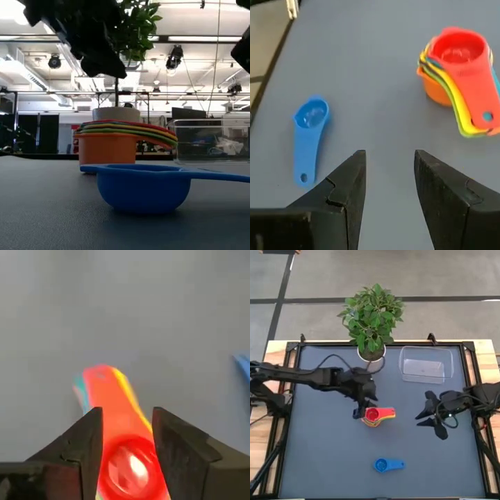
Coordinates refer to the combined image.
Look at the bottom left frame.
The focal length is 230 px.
Guess how far the red cup at (122, 457) is from the lens. Round it.

Approx. 18 cm

Depth to pixel (9, 399), please. Round it.

Approx. 24 cm

Who's farther from the camera here, pixel (89, 474) or pixel (152, 269)?

Pixel (152, 269)

From where the camera is, is pixel (68, 312) the more distant one compared to pixel (227, 447)? True or false?

True

How far is pixel (184, 340) from where the picture was taken? Round it.

Approx. 32 cm

Along the viewing direction, how far away is pixel (203, 334)? Round it.

Approx. 34 cm

